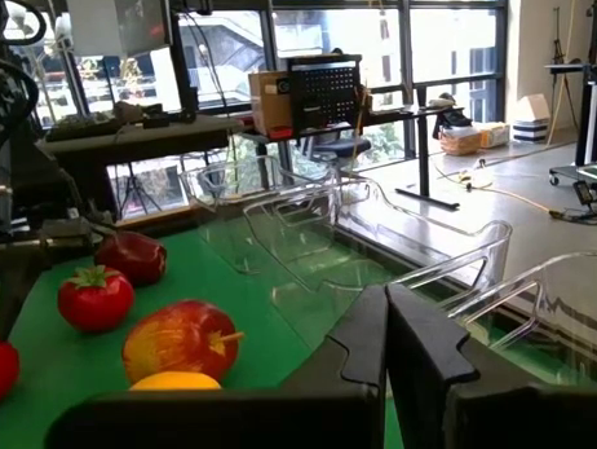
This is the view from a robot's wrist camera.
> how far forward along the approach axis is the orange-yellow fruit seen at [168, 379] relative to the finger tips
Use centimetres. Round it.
13 centimetres.
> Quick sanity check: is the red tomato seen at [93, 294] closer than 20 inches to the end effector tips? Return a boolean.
True
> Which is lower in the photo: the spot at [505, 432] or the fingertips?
The spot at [505, 432].
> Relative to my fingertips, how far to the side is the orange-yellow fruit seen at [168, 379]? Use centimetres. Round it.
Left by 13 centimetres.
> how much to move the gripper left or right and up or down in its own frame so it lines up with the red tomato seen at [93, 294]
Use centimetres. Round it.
Left by 27 centimetres, down by 15 centimetres.
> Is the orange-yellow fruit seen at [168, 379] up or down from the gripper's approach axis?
Down.
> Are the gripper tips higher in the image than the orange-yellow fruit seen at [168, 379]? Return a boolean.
True.
